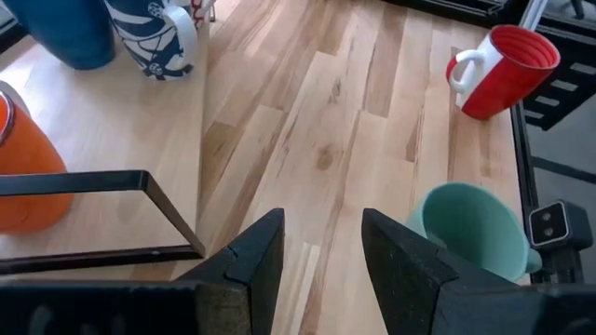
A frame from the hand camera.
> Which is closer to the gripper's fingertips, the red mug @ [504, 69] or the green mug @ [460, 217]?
The green mug.
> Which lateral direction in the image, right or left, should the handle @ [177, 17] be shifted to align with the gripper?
Right.
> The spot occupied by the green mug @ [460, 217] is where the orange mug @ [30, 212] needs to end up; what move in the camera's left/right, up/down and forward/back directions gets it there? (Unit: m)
Right by 0.365 m; down by 0.012 m; forward by 0.056 m.
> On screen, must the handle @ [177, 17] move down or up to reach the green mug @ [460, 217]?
Down.
